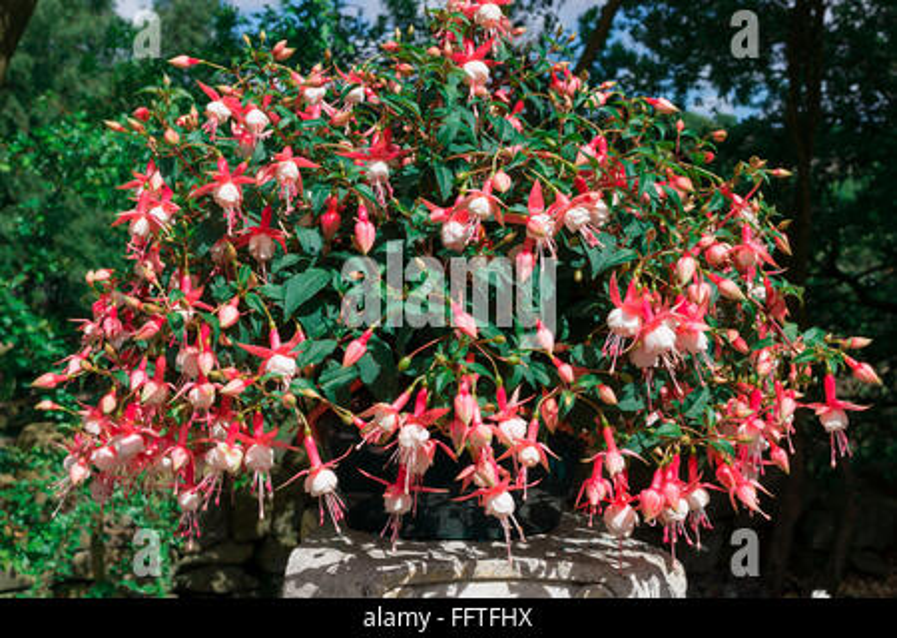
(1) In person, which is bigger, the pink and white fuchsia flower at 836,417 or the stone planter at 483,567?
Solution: the stone planter
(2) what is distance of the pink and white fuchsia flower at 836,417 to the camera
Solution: 82.4 cm
